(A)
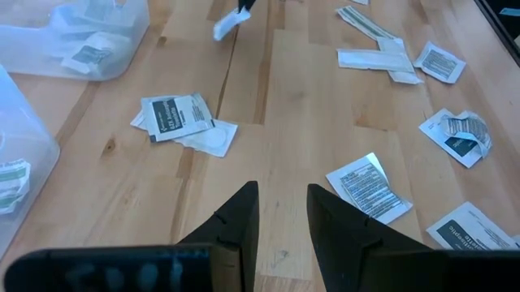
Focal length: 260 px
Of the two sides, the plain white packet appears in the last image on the right.
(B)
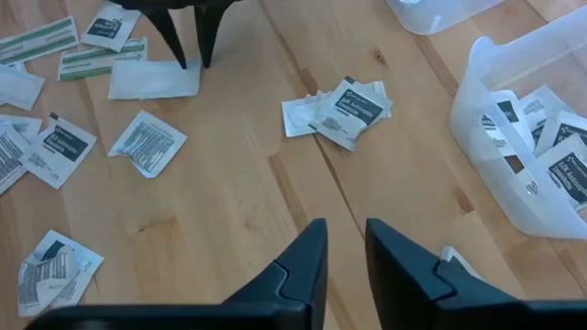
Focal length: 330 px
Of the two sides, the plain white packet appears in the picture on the left.
